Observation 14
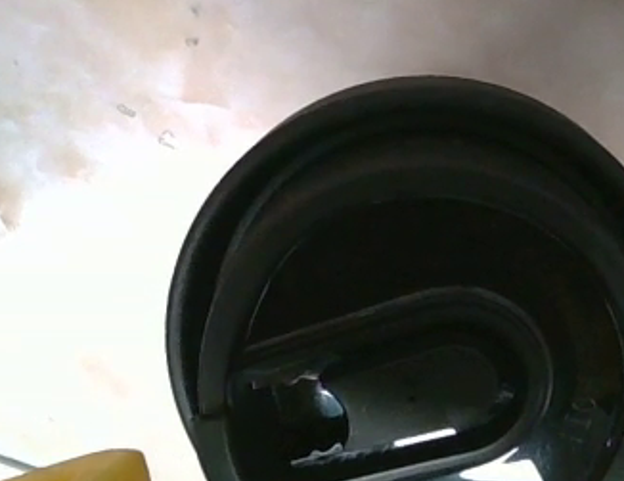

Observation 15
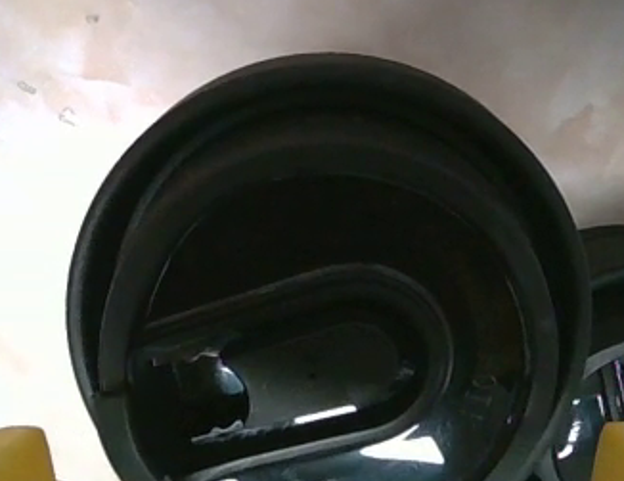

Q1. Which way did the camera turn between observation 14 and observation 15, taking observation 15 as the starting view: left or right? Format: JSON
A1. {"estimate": "left"}

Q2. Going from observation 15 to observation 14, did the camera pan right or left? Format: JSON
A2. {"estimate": "left"}

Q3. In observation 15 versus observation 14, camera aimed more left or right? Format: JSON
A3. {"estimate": "right"}

